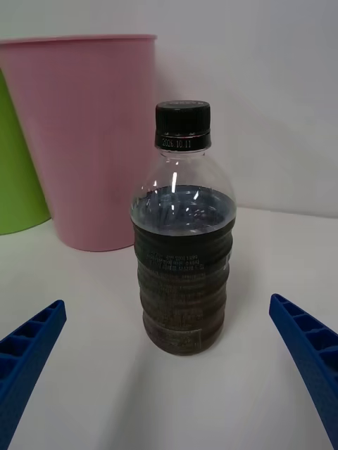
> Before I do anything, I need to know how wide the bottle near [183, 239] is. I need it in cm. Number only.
6.1
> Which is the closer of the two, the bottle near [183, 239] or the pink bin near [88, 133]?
bottle
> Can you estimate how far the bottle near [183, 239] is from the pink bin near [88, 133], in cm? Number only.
16.8
